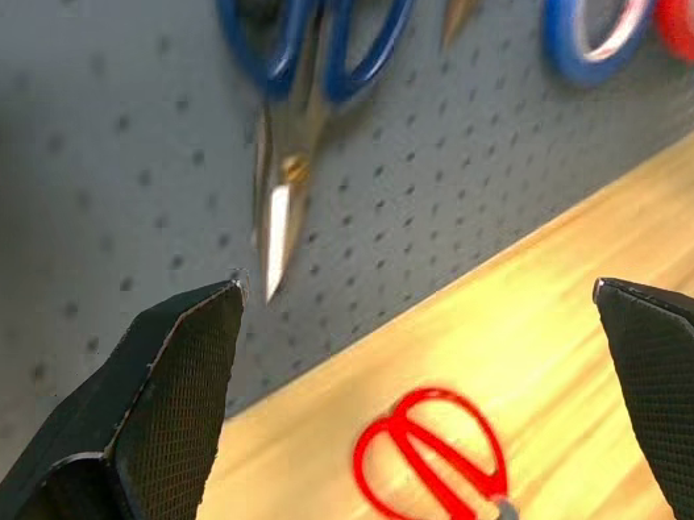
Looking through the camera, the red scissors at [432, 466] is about 302 millimeters away.
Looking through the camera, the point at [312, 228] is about 292 millimeters away.
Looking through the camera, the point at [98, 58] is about 182 millimeters away.
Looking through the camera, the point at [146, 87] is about 196 millimeters away.
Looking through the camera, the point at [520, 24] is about 294 millimeters away.
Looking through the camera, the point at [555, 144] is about 386 millimeters away.
